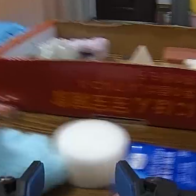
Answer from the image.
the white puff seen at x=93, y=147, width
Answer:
5 centimeters, roughly.
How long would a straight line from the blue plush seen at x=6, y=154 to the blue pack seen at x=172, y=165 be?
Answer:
My estimate is 12 centimeters.
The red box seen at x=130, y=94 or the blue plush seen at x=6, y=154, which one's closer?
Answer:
I'd say the blue plush.
